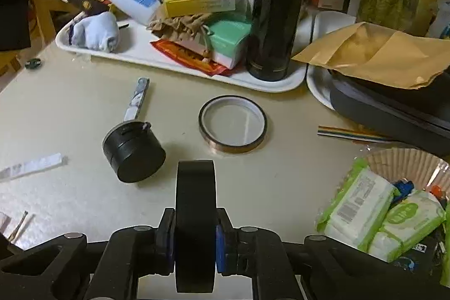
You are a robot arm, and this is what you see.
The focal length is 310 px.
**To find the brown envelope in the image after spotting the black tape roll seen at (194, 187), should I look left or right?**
right

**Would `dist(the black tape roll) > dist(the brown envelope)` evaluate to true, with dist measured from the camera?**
no

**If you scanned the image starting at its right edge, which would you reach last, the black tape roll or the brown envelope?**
the black tape roll

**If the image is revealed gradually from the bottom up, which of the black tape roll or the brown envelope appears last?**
the brown envelope

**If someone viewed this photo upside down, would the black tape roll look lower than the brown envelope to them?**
no

